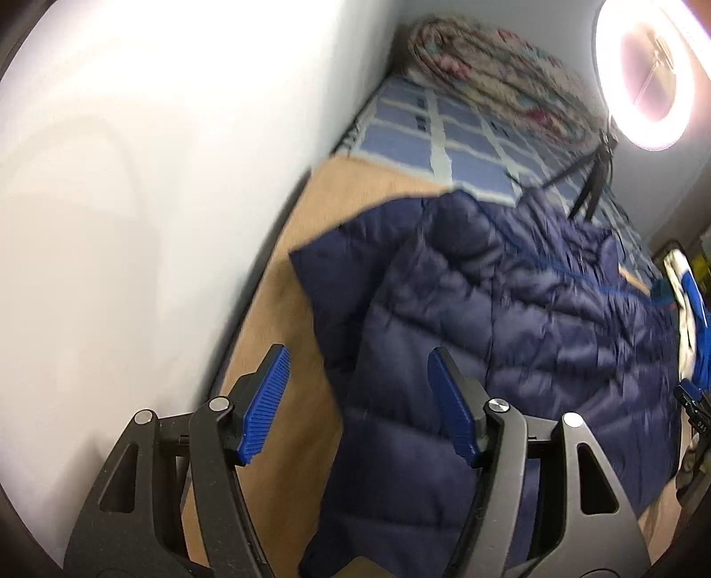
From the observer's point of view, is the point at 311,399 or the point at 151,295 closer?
the point at 151,295

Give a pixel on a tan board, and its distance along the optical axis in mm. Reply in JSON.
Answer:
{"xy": [285, 285], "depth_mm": 195}

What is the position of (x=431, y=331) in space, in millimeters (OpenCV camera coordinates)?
(51, 30, 171)

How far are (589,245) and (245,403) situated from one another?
43.1 centimetres

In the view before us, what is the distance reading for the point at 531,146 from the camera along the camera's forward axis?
0.588m

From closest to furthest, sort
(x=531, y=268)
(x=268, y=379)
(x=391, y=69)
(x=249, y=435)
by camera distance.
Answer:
(x=249, y=435), (x=268, y=379), (x=531, y=268), (x=391, y=69)

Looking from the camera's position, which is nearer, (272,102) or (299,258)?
(272,102)

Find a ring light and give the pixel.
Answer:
[653, 76]

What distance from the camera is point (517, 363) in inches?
6.91

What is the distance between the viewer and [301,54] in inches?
5.50

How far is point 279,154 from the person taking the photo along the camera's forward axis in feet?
0.596

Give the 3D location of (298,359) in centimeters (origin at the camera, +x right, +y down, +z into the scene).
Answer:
(-3.4, 4.8, 16.8)

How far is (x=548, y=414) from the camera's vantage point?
15.3 centimetres

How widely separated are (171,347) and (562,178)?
52.3cm

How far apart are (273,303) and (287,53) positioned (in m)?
0.167

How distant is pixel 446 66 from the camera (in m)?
0.572

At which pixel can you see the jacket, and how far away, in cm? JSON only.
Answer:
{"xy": [511, 320], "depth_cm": 19.4}

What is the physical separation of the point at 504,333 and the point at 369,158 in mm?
277

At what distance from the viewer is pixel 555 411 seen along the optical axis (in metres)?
0.158

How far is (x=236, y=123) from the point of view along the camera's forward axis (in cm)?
11.1
